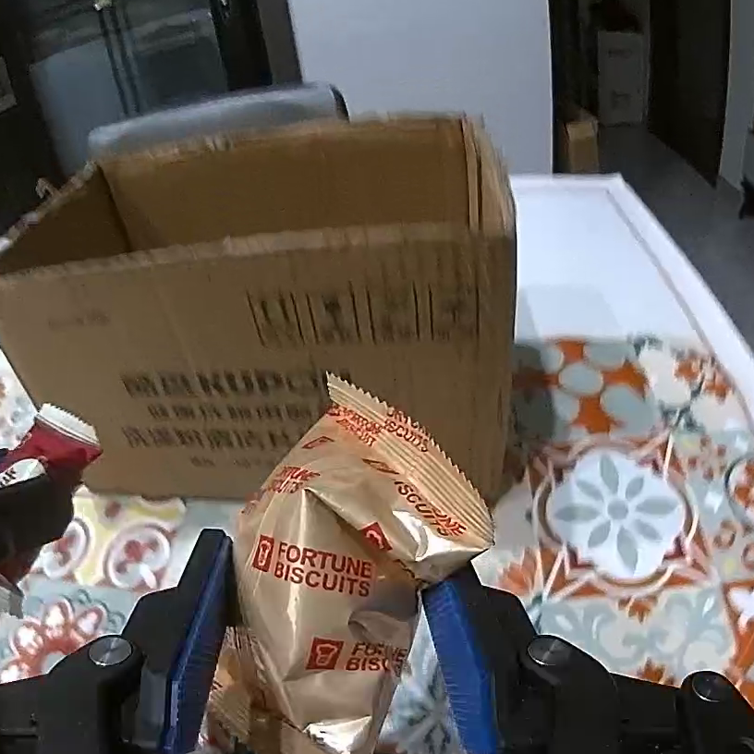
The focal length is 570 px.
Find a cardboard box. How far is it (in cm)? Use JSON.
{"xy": [182, 297], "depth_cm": 20.7}
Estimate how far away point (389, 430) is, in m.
0.116
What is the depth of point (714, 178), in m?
2.154
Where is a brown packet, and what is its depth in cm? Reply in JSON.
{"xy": [367, 514], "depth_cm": 9.8}
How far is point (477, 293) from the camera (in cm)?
18.9
